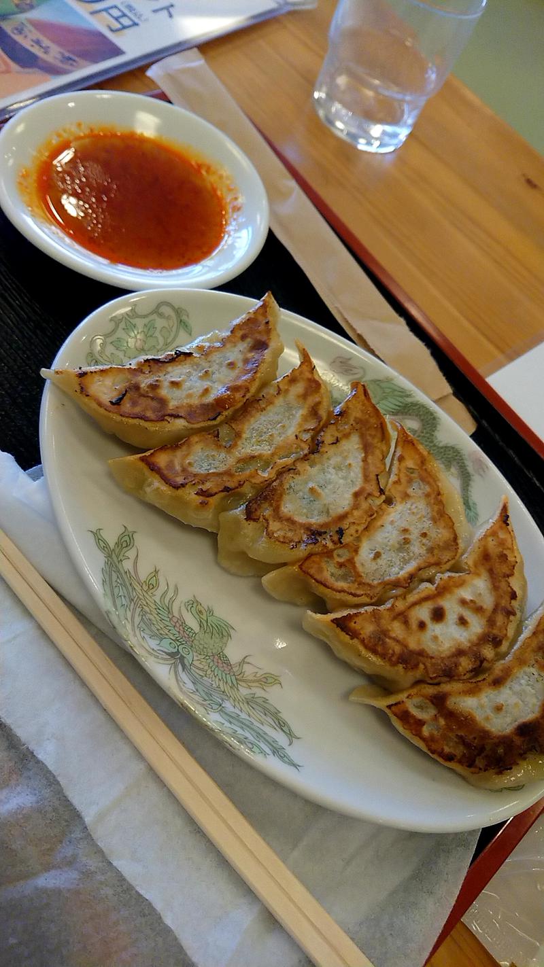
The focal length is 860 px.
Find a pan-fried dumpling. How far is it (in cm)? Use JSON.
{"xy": [181, 382], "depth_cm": 33.5}
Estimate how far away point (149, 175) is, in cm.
43.4
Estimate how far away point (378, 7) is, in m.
0.483
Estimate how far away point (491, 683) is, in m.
0.312
